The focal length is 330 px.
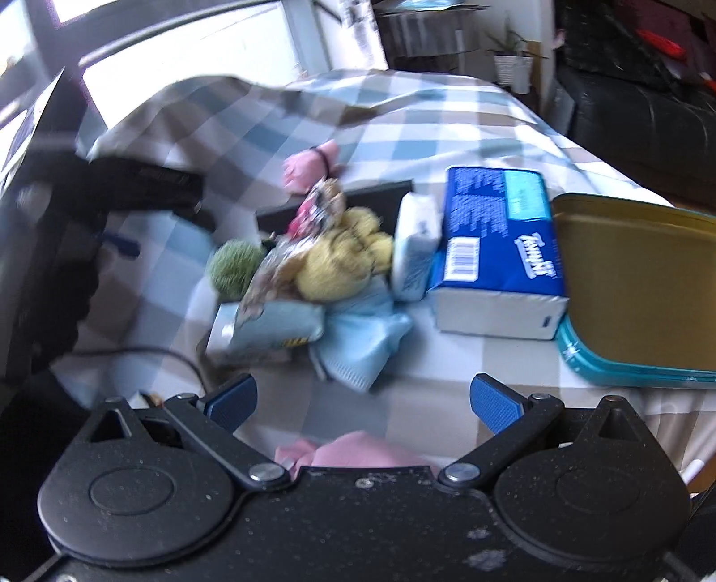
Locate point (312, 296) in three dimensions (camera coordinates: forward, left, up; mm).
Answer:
(245, 40, -1)

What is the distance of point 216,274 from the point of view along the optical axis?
0.938 feet

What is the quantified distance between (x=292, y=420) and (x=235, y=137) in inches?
16.81

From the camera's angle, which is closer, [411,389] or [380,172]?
[411,389]

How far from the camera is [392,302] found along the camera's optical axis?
265 mm

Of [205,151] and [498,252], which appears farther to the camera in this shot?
[205,151]

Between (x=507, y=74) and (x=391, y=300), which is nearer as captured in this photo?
(x=391, y=300)

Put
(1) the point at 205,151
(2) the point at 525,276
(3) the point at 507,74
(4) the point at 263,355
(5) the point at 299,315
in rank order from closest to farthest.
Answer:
1. (2) the point at 525,276
2. (5) the point at 299,315
3. (4) the point at 263,355
4. (1) the point at 205,151
5. (3) the point at 507,74

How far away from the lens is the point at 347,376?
22.4 cm

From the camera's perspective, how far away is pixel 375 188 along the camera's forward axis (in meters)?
0.30

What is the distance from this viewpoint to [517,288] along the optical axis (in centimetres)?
20.1

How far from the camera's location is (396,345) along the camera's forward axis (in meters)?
0.23

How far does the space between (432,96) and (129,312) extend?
0.62 metres

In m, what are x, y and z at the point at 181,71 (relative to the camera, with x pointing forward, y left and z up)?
(2.072, 1.603, 1.929)

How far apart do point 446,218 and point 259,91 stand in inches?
19.30

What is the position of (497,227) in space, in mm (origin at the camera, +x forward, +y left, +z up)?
(234, -98, 51)

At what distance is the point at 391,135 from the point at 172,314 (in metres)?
0.41

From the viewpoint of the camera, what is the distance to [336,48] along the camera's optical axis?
112.3 cm

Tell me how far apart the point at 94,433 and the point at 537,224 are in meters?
0.28

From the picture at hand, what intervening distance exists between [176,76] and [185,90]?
267.9 centimetres

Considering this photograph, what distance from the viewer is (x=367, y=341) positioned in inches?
9.03

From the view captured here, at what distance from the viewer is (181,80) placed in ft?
1.33

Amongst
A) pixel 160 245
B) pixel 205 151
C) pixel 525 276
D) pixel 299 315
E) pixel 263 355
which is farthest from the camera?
pixel 205 151
